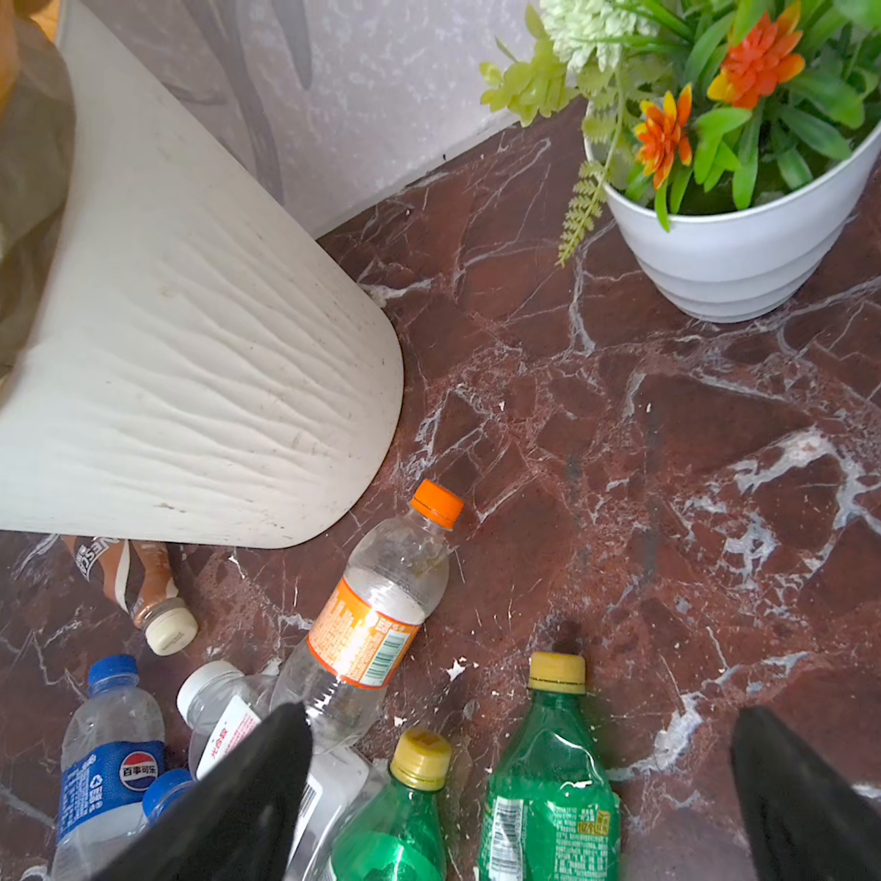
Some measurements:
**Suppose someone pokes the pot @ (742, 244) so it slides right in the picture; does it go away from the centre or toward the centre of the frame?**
Away from the centre

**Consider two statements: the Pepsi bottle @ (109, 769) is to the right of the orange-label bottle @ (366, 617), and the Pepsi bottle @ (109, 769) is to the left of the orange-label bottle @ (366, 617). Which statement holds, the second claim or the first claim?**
The second claim

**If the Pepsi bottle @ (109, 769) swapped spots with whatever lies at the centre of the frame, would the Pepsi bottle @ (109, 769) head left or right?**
Right

